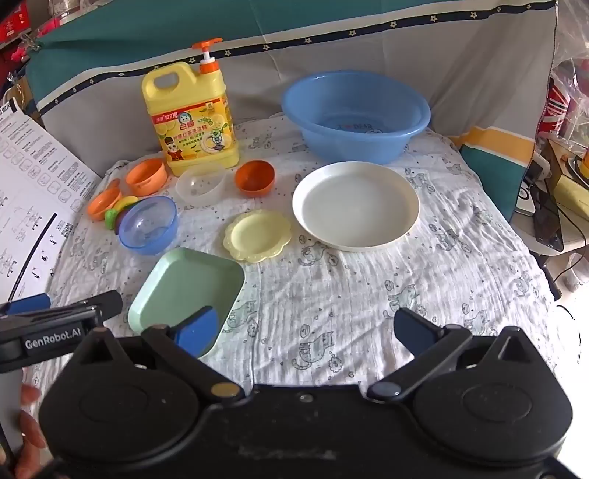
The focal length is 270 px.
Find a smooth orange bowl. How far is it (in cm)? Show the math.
Location: (254, 177)
Opposite edges: (234, 178), (274, 178)
Size in the image = 274 − 234 = 40 px
Physical size ≈ 6.6 cm
Distance = focal length × physical size ÷ size in the image = 270 × 6.6 ÷ 40 = 44.5 cm
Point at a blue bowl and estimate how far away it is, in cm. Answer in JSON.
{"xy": [338, 110], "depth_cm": 56.7}
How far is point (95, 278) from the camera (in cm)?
36.2
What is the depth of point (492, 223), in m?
0.364
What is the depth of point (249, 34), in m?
0.437
